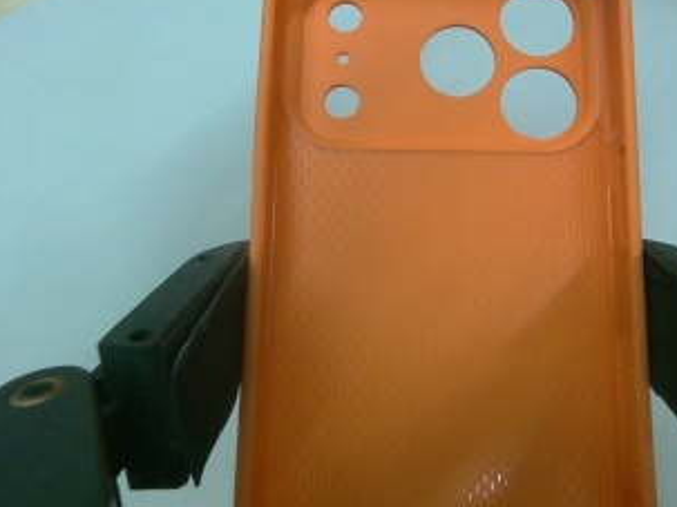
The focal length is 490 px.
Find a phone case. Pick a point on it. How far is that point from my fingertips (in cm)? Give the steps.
Where the fingertips would meet: at (435, 271), depth: about 11.4 cm
Phone case: at (447, 389), depth: about 8.8 cm
Ahead = object depth - fingertip depth = 8.8 - 11.4 = -2.6 cm
Right of the fingertips: about 0.0 cm
Down from the fingertips: about 2.0 cm
Total distance = sqrt(ahead^2 + right^2 + down^2) = sqrt((-2.6)^2 + 0.0^2 + 2.0^2) = 3.3 cm
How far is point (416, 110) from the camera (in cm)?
9.6
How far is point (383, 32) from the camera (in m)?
0.098
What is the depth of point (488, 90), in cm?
9.6
